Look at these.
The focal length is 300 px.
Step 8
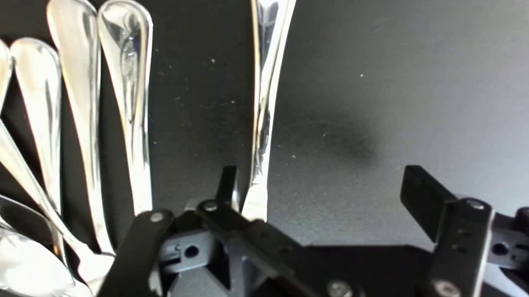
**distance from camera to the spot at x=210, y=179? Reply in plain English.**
Close to 17.1 centimeters.

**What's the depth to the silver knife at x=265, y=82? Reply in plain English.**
15.5 centimeters from the camera.

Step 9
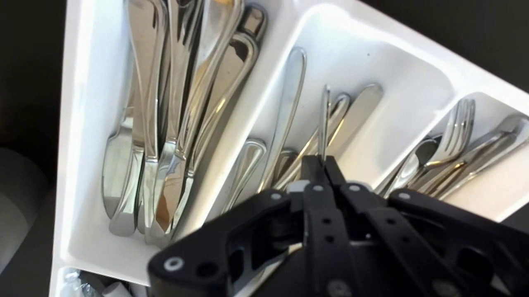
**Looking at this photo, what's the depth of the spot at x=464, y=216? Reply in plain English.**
Approximately 10.7 centimeters.

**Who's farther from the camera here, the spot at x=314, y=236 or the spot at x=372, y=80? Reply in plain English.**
I think the spot at x=372, y=80.

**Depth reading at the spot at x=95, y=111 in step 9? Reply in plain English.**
The spot at x=95, y=111 in step 9 sits about 19.2 centimeters away.

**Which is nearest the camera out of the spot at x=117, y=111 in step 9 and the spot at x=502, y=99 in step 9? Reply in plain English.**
The spot at x=502, y=99 in step 9 is the nearer one.

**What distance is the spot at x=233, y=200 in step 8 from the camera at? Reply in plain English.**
Depth: 12.8 centimeters.

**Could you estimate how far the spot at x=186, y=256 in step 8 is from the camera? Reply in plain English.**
Approximately 11.4 centimeters.

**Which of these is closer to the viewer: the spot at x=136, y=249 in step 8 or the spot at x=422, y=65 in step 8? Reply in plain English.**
The spot at x=136, y=249 in step 8 is in front.

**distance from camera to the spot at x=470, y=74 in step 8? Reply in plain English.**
Looks like 16.8 centimeters.

